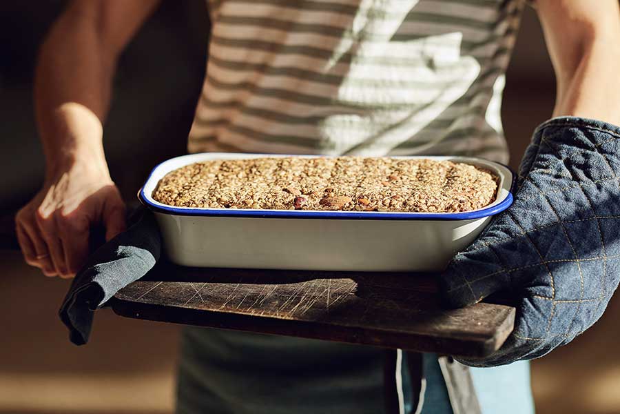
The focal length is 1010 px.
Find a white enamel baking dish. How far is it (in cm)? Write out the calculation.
Position in the image: (317, 230)
Edges: (160, 230), (502, 210)
Span in the image = √((502 − 160)² + (230 − 210)²) = 343 px
True span ≈ 28.5 cm
Depth = focal length × true span ÷ span in the image = 1010 × 28.5 ÷ 343 = 83.9 cm
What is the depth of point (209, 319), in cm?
80.0
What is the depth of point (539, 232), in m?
0.797
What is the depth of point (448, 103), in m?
1.034
